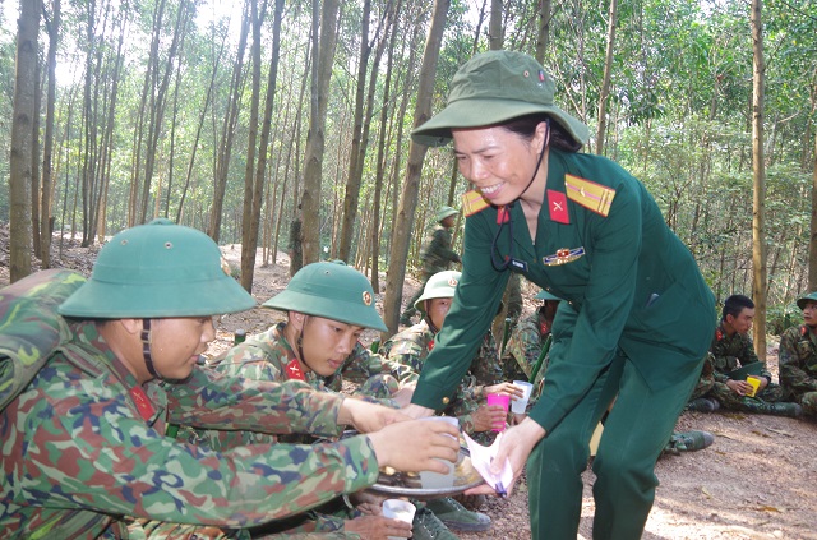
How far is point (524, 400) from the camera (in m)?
2.014
